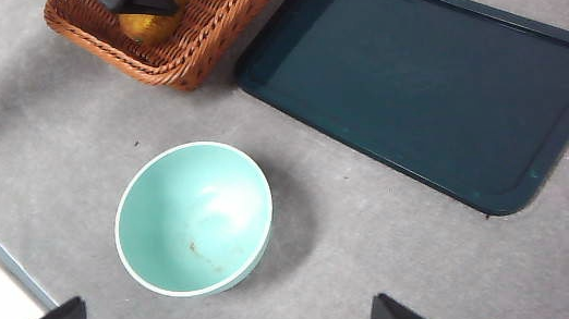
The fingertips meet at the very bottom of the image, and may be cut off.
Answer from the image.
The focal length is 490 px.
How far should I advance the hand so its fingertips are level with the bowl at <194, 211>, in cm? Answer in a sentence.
In the pointing direction, the distance still to close between the jaws and the bowl at <194, 211> is 27.3 cm.
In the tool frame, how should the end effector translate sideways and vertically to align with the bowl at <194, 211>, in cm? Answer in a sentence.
Move the gripper 2.9 cm to the left and 9.1 cm down.
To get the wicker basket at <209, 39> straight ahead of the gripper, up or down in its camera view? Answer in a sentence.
In image space, the end effector points at the wicker basket at <209, 39> after moving up.
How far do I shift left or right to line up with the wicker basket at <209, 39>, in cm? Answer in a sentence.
The horizontal offset in the image from the tool tip to the wicker basket at <209, 39> is 1.6 cm to the left.
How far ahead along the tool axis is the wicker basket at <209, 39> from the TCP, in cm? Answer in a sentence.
Counting only the direction the gripper points, the wicker basket at <209, 39> is ahead of the jaw tips by 32.7 cm.
